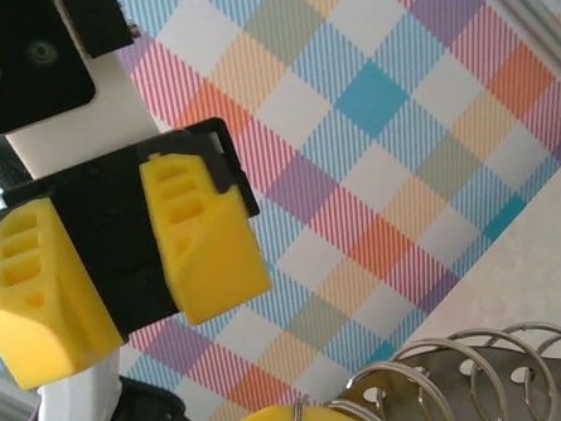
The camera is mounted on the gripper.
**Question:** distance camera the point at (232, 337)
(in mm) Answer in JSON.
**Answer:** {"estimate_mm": 856}

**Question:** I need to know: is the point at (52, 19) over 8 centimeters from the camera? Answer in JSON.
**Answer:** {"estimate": true}

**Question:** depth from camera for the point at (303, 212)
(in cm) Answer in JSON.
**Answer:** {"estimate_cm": 81.1}

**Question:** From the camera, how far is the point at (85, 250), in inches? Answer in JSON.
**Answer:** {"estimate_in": 7.5}

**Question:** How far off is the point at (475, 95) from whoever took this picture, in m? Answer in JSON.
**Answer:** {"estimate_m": 0.796}

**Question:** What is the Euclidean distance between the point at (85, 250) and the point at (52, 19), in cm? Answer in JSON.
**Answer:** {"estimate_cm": 8.0}

